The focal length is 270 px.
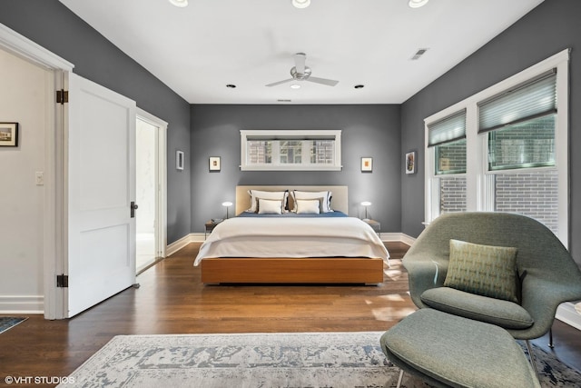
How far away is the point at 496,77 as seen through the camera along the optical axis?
2920 mm

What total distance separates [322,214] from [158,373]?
3059 millimetres

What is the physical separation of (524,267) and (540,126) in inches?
61.4

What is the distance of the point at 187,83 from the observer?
4.18 meters

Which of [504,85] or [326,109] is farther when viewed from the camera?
[326,109]

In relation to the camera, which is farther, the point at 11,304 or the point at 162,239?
the point at 162,239

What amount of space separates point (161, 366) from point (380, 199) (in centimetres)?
459

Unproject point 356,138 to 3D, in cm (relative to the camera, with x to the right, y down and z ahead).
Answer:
(128, -108, 534)

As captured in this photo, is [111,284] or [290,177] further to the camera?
[290,177]

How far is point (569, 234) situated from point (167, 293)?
364cm

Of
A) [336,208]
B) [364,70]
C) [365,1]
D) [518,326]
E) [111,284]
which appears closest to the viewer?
[518,326]

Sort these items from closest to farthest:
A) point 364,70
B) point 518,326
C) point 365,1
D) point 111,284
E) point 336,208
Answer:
point 518,326 < point 365,1 < point 111,284 < point 364,70 < point 336,208

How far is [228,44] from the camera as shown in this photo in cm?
304

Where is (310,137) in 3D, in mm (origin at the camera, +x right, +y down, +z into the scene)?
(398, -1096, 5344)

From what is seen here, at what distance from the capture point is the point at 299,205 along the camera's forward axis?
4.59 metres

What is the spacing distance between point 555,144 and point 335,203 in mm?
3324

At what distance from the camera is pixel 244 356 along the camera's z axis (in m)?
1.79

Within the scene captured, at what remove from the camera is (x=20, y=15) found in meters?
1.93

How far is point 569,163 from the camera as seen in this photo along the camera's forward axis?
85.8 inches

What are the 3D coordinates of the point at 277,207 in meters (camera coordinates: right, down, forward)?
(-0.22, 0.22, 4.52)

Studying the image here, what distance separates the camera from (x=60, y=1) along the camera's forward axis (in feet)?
7.44

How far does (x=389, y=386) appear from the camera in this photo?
4.98 ft

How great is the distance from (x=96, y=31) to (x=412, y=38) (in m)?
3.21
